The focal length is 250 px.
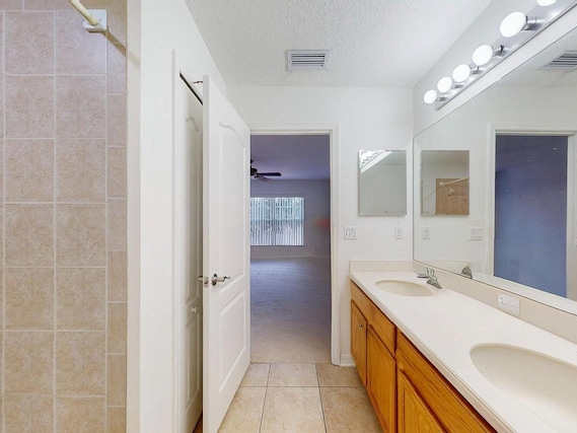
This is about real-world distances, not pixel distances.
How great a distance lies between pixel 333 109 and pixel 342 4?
829 millimetres

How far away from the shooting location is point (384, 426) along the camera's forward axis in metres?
1.25

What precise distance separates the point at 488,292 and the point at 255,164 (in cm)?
510

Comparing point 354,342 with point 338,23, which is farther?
point 354,342

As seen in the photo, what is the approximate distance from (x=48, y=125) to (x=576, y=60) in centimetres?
202

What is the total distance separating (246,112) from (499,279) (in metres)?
2.06

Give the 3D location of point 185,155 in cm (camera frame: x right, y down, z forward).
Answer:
(-54, -32, 132)

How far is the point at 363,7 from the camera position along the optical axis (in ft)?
4.37

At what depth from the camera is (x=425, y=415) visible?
868 mm

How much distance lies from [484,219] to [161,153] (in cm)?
168

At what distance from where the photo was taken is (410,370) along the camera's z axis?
39.6 inches

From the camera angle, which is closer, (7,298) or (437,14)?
(7,298)

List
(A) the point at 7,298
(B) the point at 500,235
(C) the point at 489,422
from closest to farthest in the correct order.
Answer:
(C) the point at 489,422 → (A) the point at 7,298 → (B) the point at 500,235

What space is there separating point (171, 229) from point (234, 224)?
0.54 metres

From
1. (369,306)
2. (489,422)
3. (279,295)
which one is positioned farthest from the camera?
(279,295)

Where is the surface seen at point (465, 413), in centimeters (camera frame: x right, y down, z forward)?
(48, 53, 66)

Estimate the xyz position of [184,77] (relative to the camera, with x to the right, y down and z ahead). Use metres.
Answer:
(-0.54, -0.72, 1.29)

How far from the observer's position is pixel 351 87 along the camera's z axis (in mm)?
2111

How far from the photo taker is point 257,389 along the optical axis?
1.82m

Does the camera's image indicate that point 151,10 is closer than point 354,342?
Yes

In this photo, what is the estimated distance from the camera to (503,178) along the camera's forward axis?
4.05ft

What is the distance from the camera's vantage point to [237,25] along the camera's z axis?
1.48 meters

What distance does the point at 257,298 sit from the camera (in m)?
4.12
